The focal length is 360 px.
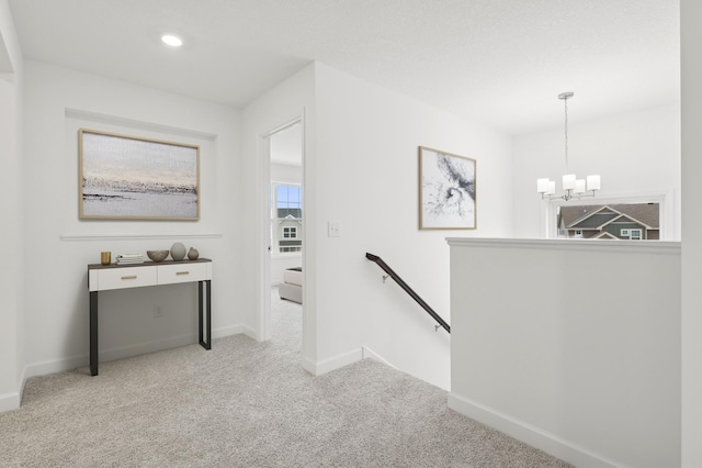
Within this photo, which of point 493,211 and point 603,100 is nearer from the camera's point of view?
point 603,100

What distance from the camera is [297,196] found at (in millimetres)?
7637

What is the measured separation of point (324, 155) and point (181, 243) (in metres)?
1.62

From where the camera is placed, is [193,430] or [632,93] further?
[632,93]

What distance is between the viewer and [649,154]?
3893 mm

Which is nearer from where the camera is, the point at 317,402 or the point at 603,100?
the point at 317,402

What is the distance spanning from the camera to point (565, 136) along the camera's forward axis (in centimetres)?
449

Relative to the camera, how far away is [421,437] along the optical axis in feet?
6.25

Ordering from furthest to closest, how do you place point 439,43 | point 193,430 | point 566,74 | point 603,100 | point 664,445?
point 603,100, point 566,74, point 439,43, point 193,430, point 664,445

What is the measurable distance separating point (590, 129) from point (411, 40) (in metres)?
3.03

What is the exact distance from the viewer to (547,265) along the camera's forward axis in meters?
1.78

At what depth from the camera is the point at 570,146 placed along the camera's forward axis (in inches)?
175

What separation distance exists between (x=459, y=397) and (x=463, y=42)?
2302mm

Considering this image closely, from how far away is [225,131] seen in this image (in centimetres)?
367

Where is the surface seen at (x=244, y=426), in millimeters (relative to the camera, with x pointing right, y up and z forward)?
(-596, -1073, 2025)

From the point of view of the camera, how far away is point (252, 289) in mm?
3605

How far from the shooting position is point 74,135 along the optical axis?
2922 mm

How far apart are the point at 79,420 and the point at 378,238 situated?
2361mm

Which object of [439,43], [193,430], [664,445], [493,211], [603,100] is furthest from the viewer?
[493,211]

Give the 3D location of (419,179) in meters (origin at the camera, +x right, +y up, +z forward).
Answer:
(0.68, 0.54, 3.61)

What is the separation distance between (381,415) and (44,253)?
2.73 meters

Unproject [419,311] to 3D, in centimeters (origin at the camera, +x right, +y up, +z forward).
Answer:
(67, -76, 356)

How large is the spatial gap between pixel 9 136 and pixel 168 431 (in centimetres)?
196
